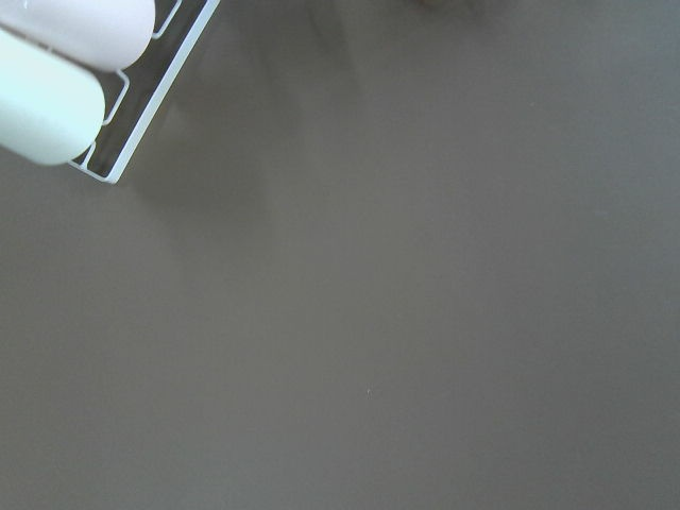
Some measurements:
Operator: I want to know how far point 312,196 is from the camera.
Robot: 40.8 cm
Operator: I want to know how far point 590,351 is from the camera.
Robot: 38.3 cm
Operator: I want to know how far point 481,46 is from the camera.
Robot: 40.3 cm
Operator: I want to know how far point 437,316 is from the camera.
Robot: 39.5 cm
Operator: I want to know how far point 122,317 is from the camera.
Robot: 41.7 cm
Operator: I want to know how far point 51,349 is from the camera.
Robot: 42.1 cm
